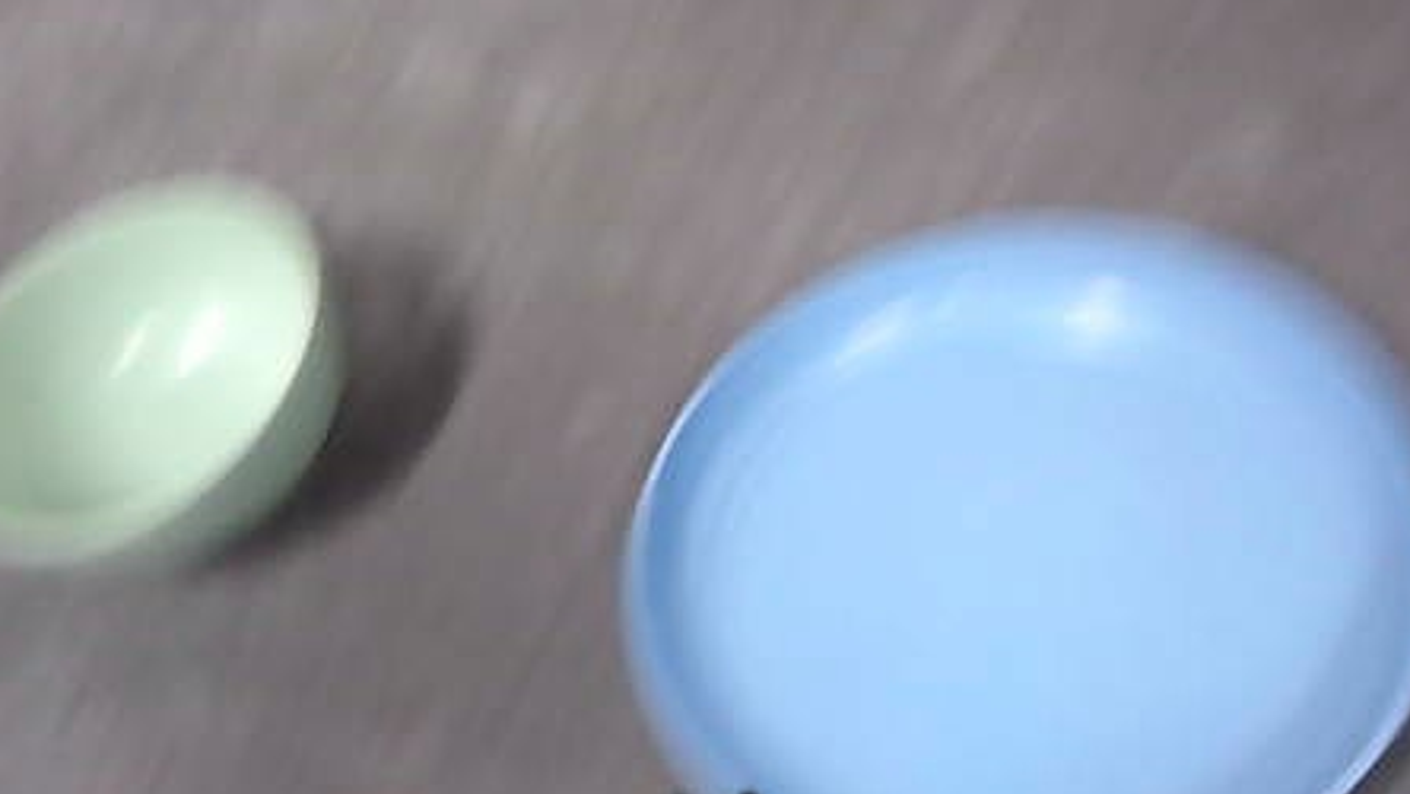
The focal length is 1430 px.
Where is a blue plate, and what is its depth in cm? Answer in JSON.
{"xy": [1046, 544], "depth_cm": 38.3}
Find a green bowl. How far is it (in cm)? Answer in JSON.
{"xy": [134, 392], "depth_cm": 50.0}
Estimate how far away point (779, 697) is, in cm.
38.0
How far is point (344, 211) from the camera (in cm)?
53.1
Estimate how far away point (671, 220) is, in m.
0.482
